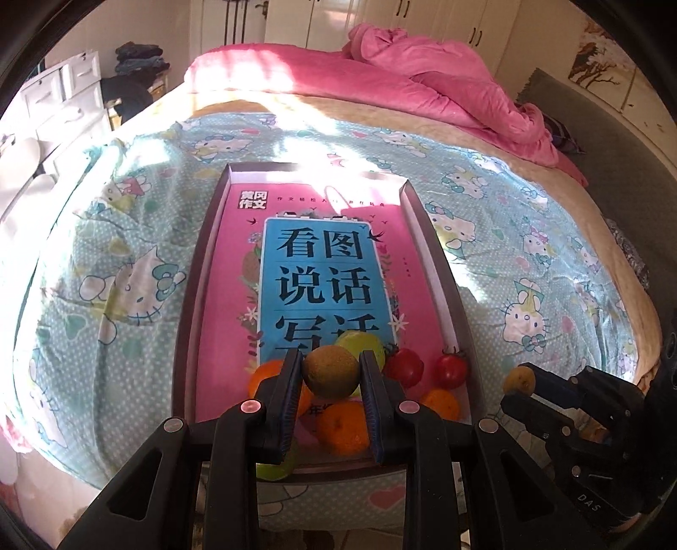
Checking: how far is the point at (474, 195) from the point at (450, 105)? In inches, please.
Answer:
around 17.5 inches
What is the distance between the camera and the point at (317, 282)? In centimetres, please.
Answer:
around 22.5 centimetres
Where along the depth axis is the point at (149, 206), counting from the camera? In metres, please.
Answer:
around 0.241 metres
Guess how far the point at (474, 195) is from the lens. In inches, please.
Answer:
around 15.4 inches
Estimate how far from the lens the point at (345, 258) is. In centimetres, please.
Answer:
around 24.6 centimetres
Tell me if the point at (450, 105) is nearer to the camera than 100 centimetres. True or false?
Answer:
true
